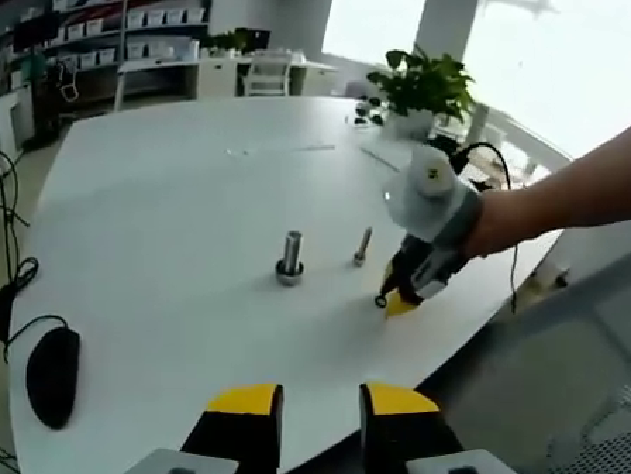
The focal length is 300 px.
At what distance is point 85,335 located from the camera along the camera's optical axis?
0.251m

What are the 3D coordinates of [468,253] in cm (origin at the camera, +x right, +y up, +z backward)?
(14.8, -1.4, -26.3)

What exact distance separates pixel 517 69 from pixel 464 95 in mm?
1939

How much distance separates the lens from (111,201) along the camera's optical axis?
452 millimetres

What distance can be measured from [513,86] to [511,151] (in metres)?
1.229

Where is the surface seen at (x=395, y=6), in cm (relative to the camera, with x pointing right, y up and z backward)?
(102.6, 303.9, -296.0)

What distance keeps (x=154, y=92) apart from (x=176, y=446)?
5.575 m

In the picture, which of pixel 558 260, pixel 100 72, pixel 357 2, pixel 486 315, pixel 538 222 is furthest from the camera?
pixel 100 72

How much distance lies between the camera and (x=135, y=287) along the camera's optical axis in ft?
1.056

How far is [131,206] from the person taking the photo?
446 millimetres

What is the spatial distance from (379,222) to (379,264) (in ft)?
0.375

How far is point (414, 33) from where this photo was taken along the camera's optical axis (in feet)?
9.595

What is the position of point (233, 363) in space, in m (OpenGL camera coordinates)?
(-0.084, -0.126, -0.275)

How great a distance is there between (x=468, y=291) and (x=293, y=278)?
0.901 ft

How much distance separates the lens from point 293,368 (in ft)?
0.927

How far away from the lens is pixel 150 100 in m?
3.837

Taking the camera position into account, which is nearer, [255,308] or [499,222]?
[499,222]

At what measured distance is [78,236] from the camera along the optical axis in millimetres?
366

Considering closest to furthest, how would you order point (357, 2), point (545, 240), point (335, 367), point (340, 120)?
1. point (335, 367)
2. point (545, 240)
3. point (340, 120)
4. point (357, 2)

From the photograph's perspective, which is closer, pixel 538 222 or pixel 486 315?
pixel 538 222

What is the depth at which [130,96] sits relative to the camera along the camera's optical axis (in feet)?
13.230

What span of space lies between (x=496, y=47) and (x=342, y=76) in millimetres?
2474

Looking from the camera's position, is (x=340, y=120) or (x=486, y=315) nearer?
(x=486, y=315)
